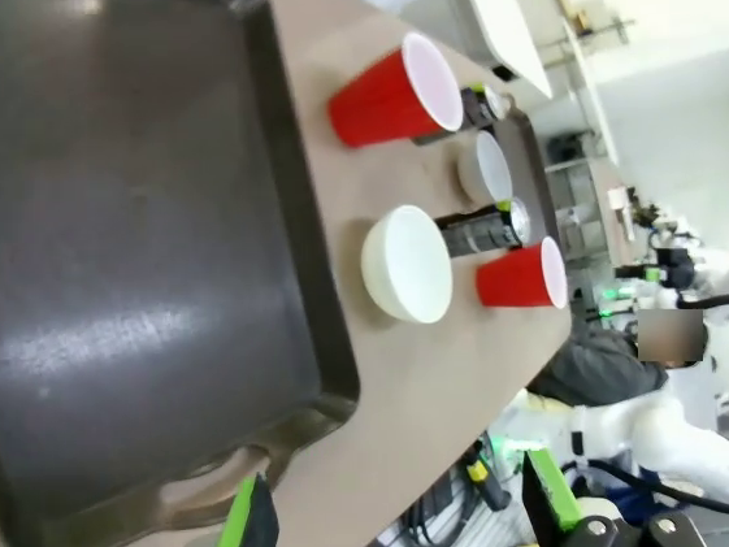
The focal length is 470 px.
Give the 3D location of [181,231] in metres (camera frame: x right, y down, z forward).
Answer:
(-0.126, -0.029, 0.308)

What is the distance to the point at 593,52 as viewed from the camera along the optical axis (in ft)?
10.440

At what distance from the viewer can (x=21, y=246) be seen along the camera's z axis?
0.215m

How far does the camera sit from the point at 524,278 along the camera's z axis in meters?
0.566

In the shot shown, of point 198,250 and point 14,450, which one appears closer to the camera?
point 14,450

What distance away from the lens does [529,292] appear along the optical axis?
0.570 metres

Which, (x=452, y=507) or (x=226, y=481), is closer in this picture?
(x=226, y=481)

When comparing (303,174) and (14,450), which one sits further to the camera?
(303,174)

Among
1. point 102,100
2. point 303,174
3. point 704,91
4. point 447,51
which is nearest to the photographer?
point 102,100

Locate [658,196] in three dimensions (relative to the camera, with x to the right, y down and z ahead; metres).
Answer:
(2.430, -0.661, 3.360)

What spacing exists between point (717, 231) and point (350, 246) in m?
3.939

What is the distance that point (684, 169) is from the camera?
125.64 inches

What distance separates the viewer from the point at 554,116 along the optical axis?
10.790ft

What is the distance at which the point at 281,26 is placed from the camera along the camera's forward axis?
1.343 ft

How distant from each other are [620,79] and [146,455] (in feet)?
12.639

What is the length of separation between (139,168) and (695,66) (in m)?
3.971

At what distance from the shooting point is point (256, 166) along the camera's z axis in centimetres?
37.0

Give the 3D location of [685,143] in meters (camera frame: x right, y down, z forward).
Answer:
(2.628, -1.100, 3.151)

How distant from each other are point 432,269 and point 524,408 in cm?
70.3

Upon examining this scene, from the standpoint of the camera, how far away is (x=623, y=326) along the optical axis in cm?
188.3

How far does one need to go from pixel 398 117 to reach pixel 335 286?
164mm

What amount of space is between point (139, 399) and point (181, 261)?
96 mm

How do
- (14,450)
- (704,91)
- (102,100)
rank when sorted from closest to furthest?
(14,450), (102,100), (704,91)
